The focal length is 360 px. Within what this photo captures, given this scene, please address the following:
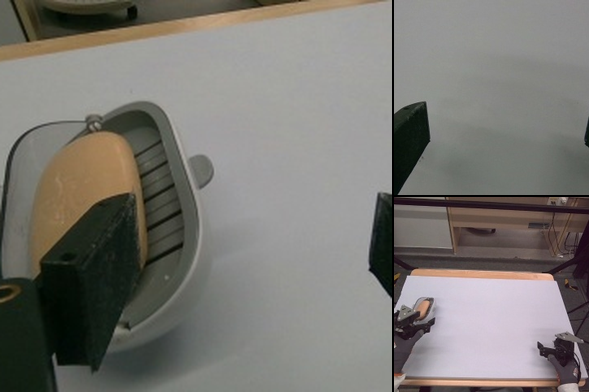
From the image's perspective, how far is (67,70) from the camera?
329 mm

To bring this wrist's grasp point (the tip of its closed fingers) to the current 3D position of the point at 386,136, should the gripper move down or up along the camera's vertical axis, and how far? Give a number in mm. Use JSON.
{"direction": "up", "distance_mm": 54}

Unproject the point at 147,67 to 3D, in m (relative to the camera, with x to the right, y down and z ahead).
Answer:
(-0.044, -0.119, 0.331)

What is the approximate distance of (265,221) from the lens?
0.216 metres

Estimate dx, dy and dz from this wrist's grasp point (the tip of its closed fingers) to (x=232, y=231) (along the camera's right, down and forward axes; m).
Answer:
(0.006, 0.014, 0.100)

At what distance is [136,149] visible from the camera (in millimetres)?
204

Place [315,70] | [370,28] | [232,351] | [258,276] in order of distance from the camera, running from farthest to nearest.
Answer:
1. [370,28]
2. [315,70]
3. [258,276]
4. [232,351]

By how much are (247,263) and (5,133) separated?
0.207 metres

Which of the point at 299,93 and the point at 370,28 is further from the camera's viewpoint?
the point at 370,28

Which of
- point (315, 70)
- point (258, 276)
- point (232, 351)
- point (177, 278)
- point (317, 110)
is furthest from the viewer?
point (315, 70)

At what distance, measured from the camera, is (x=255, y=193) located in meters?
0.231

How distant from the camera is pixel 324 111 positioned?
0.286 meters

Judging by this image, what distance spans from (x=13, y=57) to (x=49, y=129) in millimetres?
224

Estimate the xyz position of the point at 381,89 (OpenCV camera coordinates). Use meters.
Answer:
(0.166, -0.096, 0.306)

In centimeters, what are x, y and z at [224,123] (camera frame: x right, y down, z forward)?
(2.3, -5.7, 27.8)

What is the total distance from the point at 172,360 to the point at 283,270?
7.5 cm

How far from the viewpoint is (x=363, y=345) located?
167 mm

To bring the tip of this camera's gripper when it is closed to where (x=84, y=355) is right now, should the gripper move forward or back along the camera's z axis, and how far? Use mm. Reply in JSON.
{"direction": "back", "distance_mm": 43}

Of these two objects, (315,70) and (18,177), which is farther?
(315,70)

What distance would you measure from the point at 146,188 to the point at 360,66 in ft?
0.868

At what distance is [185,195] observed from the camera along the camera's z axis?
0.543 feet

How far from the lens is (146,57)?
1.124ft

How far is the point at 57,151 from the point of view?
7.37 inches

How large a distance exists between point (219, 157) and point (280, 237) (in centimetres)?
7.7

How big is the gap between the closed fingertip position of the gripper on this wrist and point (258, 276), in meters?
0.090

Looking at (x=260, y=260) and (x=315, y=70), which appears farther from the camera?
(x=315, y=70)

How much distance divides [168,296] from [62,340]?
70 millimetres
